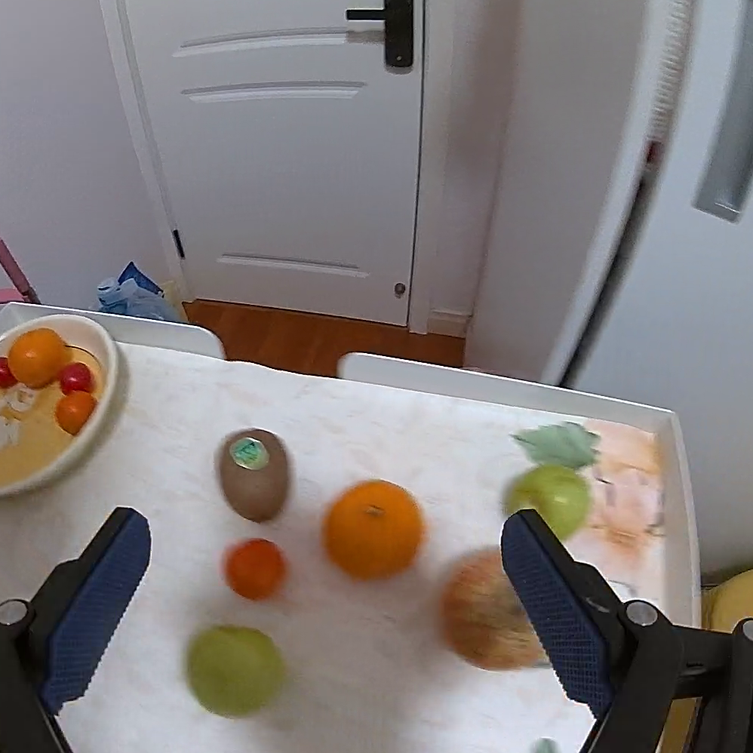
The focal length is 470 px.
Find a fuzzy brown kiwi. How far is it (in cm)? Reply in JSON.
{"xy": [255, 475], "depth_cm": 28.0}
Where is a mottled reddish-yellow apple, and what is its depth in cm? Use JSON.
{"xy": [484, 618], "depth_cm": 19.3}
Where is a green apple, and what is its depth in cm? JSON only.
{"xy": [235, 659], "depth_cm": 19.6}
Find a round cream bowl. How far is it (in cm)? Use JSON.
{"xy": [93, 431], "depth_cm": 31.2}
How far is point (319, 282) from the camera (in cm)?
139.3
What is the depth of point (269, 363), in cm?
137.3
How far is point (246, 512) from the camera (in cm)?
28.2
